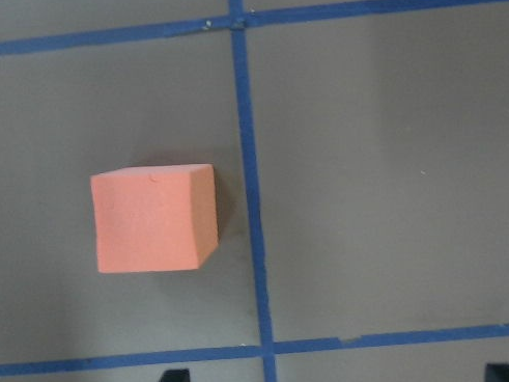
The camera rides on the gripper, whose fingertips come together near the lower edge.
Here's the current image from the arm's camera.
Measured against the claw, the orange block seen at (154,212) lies left.
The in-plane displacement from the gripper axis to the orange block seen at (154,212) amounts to 3.9 inches left and 1.5 inches up.
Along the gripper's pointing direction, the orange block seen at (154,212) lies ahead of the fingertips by 5.2 inches.
